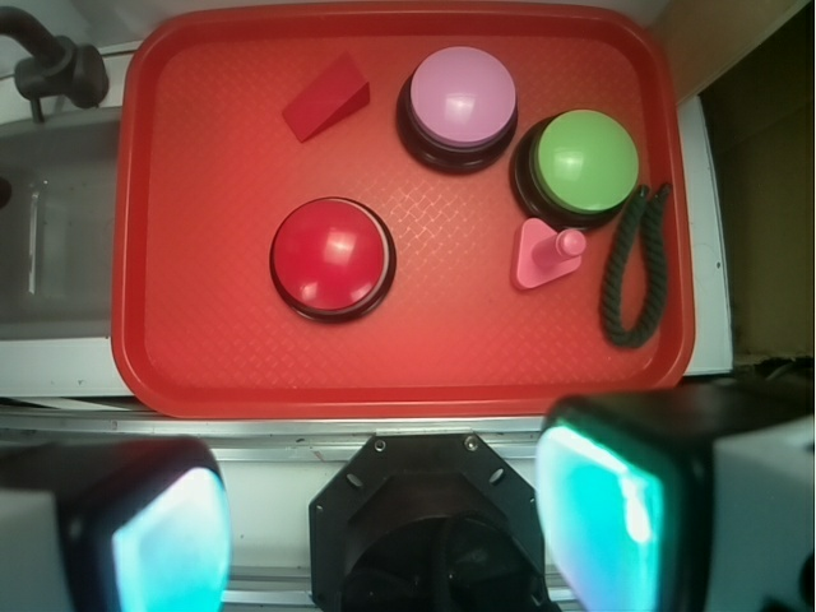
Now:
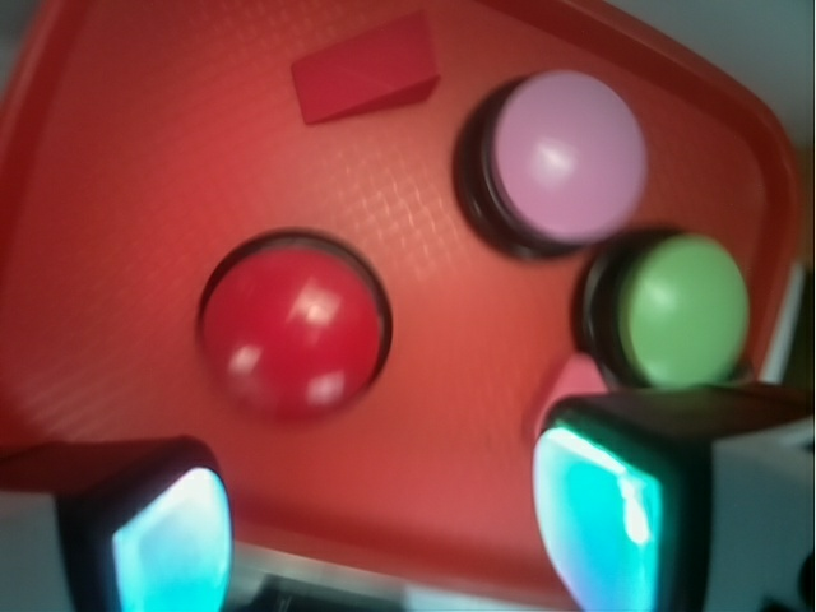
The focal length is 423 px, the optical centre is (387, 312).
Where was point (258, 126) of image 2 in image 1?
[273, 154]
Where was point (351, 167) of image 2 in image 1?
[336, 157]
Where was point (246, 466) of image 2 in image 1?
[329, 366]
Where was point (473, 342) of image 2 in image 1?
[453, 238]
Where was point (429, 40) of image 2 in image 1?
[354, 65]
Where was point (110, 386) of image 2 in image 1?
[228, 339]
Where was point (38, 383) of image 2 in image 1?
[182, 352]
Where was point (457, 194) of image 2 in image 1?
[408, 150]
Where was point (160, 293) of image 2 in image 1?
[244, 271]
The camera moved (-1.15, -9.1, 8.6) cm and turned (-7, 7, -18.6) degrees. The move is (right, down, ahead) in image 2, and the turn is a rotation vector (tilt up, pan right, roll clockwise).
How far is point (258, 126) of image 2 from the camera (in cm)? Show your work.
In image 1: (273, 154)
Lens distortion: small
Without the rotation = (273, 154) rotated by (7, -7, 18.6) degrees = (279, 45)
Parallax in y = 45 - 126 = -81 px
Pixels from centre = 45 - 312 = -267 px
Depth = (focal length · move down - pixels from centre · move ahead) / parallax = (423 · (-9.1) - (-267) · 8.6) / (-81) = (-3849.3 - (-2296.2)) / (-81) = -1553.1 / (-81) = 19.2 cm
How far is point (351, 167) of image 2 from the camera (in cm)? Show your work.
In image 1: (336, 157)
Lens distortion: small
Without the rotation = (336, 157) rotated by (7, -7, 18.6) degrees = (344, 75)
Parallax in y = 75 - 167 = -92 px
Pixels from centre = 75 - 312 = -237 px
Depth = (focal length · move down - pixels from centre · move ahead) / parallax = (423 · (-9.1) - (-237) · 8.6) / (-92) = (-3849.3 - (-2038.2)) / (-92) = -1811.1 / (-92) = 19.7 cm
